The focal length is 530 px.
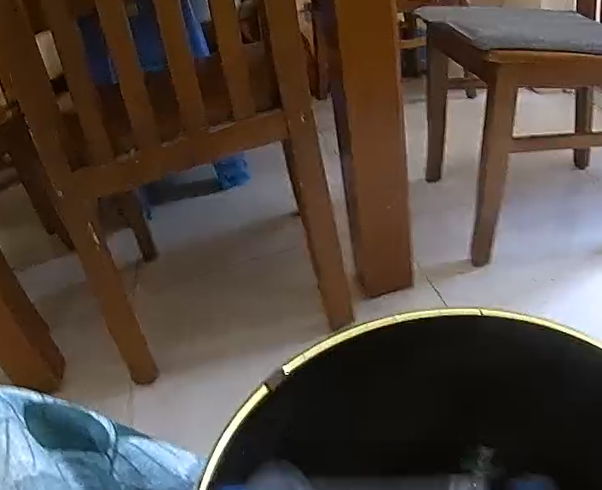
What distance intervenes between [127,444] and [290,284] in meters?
0.71

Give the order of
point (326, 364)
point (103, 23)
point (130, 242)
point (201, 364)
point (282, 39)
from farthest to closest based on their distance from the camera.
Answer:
point (130, 242) → point (201, 364) → point (282, 39) → point (103, 23) → point (326, 364)

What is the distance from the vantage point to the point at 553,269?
0.95 meters

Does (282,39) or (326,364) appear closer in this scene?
(326,364)

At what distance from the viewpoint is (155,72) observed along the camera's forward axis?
26.71 inches

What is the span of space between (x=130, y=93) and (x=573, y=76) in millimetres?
677

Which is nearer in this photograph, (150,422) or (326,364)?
(326,364)

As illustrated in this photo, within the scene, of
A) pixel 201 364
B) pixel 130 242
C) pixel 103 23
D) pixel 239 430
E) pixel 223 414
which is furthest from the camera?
pixel 130 242

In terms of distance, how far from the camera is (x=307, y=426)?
10.75 inches

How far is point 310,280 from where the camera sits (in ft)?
3.44

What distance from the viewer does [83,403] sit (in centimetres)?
88.3

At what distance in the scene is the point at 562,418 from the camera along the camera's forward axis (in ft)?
0.88

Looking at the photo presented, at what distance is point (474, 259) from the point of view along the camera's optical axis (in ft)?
3.27

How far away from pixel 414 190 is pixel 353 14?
0.65 meters

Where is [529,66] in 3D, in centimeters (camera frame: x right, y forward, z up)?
(34.8, 75.0, 30.1)

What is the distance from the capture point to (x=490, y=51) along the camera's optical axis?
748mm

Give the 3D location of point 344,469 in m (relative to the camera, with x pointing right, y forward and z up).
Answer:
(0.024, 0.294, -0.134)

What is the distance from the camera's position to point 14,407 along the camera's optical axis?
27.2cm

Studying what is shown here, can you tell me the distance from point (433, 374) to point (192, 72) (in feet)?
1.69

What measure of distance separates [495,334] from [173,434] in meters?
0.65

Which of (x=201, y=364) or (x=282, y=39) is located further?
(x=201, y=364)

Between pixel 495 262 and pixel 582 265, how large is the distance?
18.1 cm

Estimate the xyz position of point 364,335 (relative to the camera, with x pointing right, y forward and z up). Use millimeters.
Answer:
(34, 278, -49)
